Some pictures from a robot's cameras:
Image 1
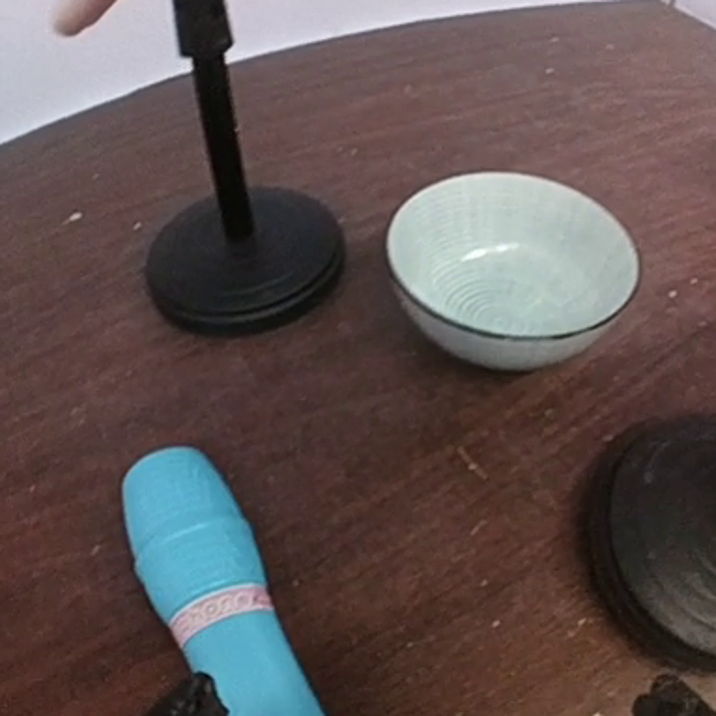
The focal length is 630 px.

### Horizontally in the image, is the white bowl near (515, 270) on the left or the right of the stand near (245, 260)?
right

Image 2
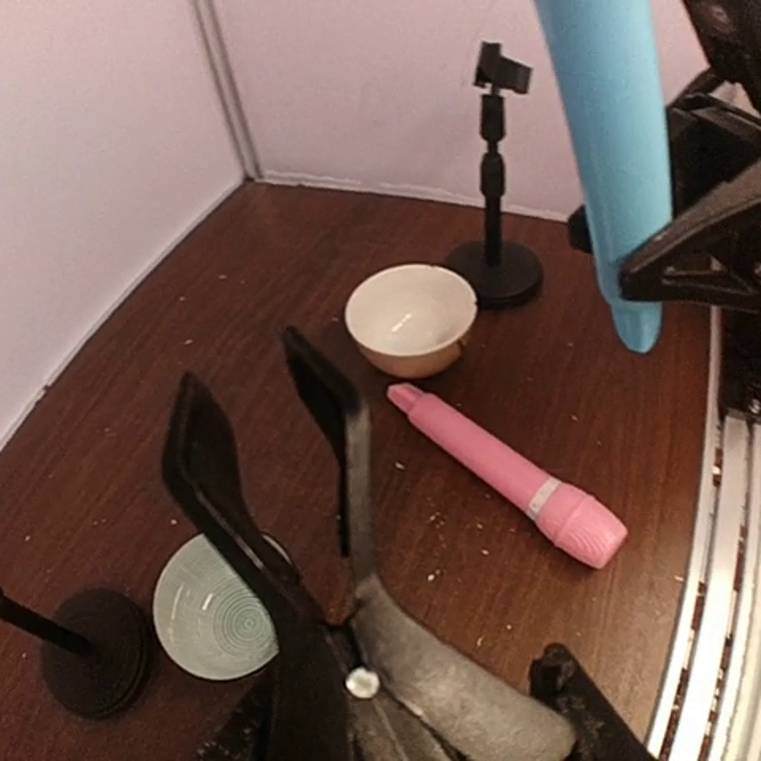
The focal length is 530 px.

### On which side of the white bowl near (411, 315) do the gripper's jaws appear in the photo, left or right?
right

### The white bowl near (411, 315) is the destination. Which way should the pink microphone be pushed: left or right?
left

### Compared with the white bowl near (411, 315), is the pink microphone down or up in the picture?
down

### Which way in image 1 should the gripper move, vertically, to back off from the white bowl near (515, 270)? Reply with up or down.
down

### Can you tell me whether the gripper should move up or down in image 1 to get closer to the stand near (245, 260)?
up

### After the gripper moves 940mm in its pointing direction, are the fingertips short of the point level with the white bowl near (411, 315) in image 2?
no

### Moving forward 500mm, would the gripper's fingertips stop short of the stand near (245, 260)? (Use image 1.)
no

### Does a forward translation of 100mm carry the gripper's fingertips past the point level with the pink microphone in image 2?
no

